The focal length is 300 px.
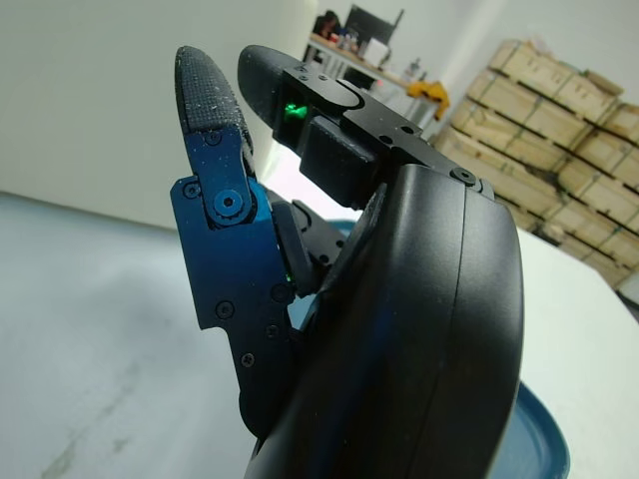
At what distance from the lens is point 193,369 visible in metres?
0.149

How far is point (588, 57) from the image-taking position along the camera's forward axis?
2.480m

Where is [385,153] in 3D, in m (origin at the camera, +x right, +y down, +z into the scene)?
(0.022, -0.023, 0.085)

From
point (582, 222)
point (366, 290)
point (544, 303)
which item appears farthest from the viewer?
point (582, 222)

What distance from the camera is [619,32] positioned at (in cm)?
233.4

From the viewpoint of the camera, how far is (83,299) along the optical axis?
151mm

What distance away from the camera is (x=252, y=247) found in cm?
6.9

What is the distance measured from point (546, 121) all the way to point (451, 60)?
3.708 ft

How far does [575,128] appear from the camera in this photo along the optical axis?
2229mm

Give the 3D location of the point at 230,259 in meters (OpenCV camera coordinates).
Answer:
(-0.018, 0.006, 0.069)

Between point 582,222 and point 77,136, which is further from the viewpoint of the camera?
point 582,222

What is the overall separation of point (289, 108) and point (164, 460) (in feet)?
0.471

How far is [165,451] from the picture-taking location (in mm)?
121

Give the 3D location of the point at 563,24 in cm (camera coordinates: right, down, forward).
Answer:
(216.4, -177.9, 245.1)

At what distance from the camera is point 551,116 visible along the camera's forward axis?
7.395 ft

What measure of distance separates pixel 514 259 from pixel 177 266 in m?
0.180

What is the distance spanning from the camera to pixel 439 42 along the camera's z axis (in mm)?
2848

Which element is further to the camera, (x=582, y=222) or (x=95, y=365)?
(x=582, y=222)

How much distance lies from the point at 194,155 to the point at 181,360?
0.396 feet

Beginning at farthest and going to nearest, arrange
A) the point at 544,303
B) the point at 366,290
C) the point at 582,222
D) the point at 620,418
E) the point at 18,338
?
the point at 582,222 > the point at 544,303 > the point at 620,418 > the point at 18,338 > the point at 366,290

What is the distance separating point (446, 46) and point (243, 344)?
360.6 cm

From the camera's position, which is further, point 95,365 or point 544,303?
point 544,303

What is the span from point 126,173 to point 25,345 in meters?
0.100
